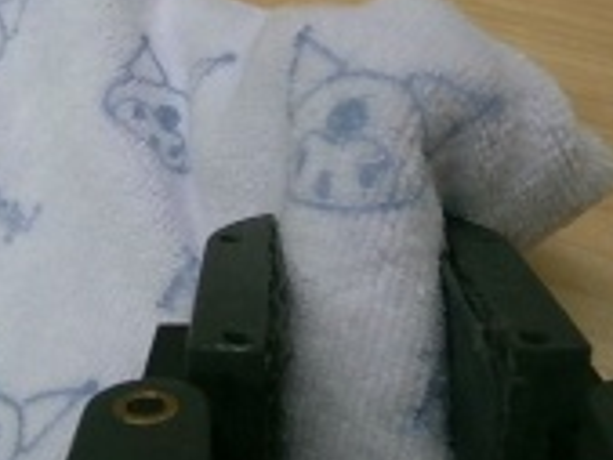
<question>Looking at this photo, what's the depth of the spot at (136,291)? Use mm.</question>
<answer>92</answer>
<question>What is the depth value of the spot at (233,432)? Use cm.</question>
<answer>7.3</answer>
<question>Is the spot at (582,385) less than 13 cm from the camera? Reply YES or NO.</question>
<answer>YES</answer>
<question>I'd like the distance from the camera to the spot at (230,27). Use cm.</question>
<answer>11.8</answer>
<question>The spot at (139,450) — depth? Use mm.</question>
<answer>62</answer>
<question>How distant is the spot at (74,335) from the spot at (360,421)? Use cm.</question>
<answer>3.6</answer>
